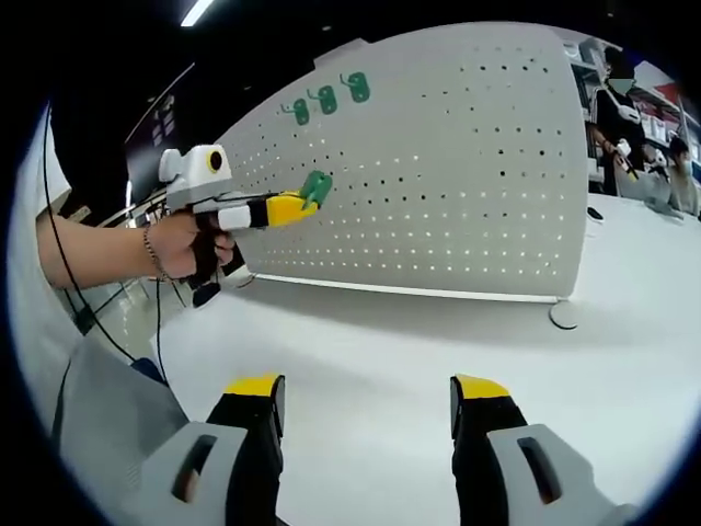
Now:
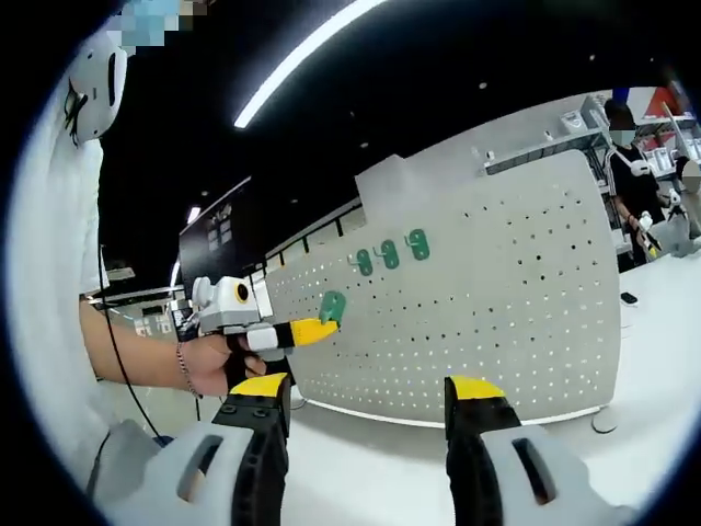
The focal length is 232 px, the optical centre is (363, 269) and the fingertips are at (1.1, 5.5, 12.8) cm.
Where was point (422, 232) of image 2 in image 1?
[362, 75]
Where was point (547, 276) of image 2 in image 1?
[505, 151]
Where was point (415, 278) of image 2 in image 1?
[354, 123]
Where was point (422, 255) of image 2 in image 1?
[361, 98]
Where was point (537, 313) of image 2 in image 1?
[491, 189]
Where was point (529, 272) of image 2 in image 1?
[486, 143]
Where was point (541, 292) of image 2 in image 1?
[498, 166]
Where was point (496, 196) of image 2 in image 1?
[452, 46]
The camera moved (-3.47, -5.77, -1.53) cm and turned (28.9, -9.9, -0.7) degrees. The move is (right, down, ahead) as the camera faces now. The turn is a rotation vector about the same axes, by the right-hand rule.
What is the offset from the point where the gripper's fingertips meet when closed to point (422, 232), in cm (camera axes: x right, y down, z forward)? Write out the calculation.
Match in image 1: (362, 75)
Lens distortion: too large to triangulate
Depth ~ 31.9 cm
Right of the camera ~ 8.3 cm
Down from the camera ~ -5.2 cm
From the fingertips = (right, down, depth) - fingertips = (8.3, -5.2, 31.9) - (1.1, 5.5, 12.8) = (7.2, -10.7, 19.1) cm
Between the fingers? no
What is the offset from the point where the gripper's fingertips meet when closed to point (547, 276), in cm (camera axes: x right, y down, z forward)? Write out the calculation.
Match in image 1: (505, 151)
Lens distortion: too large to triangulate
Depth ~ 22.0 cm
Right of the camera ~ 22.6 cm
Down from the camera ~ 0.9 cm
From the fingertips = (right, down, depth) - fingertips = (22.6, 0.9, 22.0) - (1.1, 5.5, 12.8) = (21.5, -4.6, 9.2) cm
Between the fingers? no
